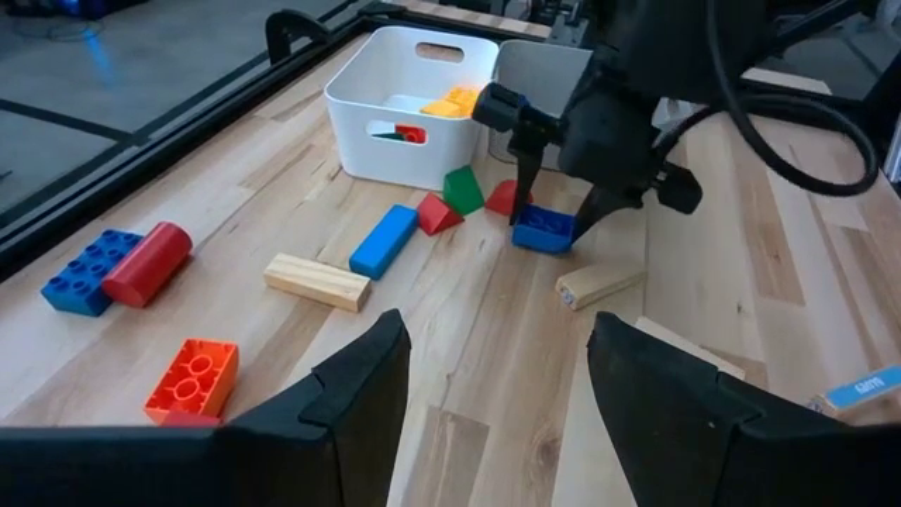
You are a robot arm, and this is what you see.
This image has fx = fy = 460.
In reality, the green block located at <465, 197> is 3 cm wide.
The segment joining the green block located at <465, 197> and the orange block located at <194, 386> has a length of 26 cm.
Of the green block located at <465, 197> and the orange block located at <194, 386>, the one nearer the lens is the orange block.
